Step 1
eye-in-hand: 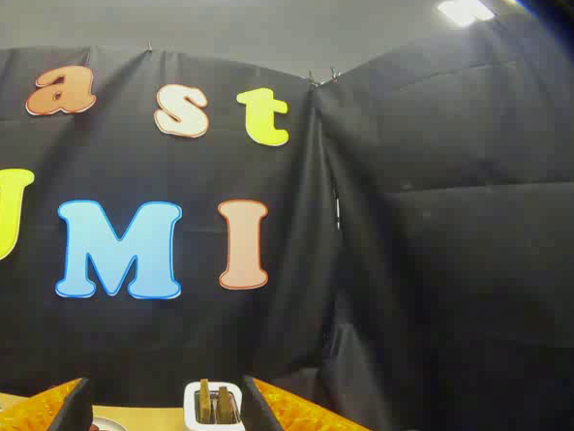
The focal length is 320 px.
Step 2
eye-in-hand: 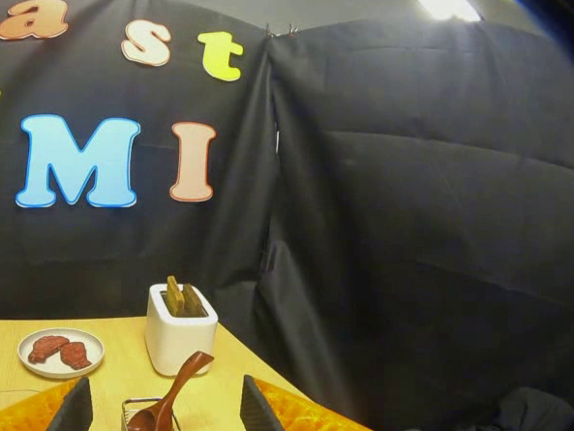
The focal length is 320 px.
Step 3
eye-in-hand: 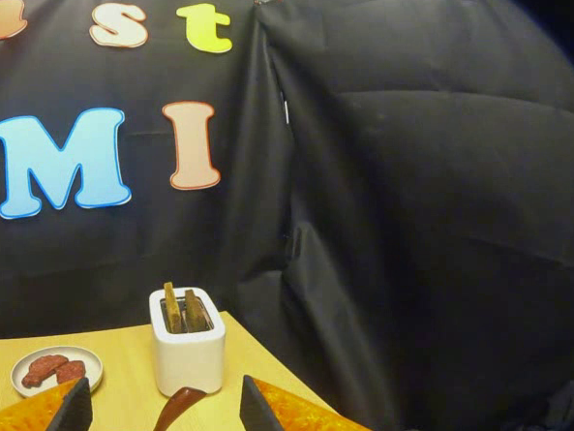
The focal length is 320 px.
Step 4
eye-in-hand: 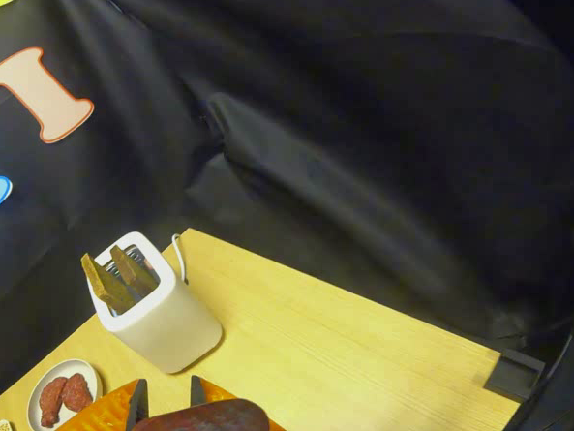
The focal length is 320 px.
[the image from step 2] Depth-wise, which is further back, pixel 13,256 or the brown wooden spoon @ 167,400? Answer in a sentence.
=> That's pixel 13,256.
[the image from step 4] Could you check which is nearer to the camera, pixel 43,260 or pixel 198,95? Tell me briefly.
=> pixel 43,260
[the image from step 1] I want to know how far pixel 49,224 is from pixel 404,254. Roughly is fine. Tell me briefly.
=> Roughly 104 centimeters.
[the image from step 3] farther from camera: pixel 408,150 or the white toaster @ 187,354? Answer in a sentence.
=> Pixel 408,150, it's more distant.
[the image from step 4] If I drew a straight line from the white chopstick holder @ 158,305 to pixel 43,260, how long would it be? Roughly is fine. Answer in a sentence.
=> The distance is about 45 centimeters.
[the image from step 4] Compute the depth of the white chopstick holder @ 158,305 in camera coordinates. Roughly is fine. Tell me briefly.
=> Roughly 34 centimeters.
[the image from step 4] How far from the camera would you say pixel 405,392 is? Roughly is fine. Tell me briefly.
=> About 31 centimeters from the camera.
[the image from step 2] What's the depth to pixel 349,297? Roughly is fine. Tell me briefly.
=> About 101 centimeters.
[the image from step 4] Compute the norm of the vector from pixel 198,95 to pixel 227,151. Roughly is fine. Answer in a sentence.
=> I get 20 centimeters.
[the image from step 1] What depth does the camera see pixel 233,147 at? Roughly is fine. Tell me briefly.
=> About 104 centimeters from the camera.
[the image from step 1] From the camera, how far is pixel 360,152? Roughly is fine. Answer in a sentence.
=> I'd say 116 centimeters.
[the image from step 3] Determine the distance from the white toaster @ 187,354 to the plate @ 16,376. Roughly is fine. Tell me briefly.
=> Best guess: 38 centimeters.
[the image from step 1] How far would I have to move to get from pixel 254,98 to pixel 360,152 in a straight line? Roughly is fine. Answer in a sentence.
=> It comes to 47 centimeters.
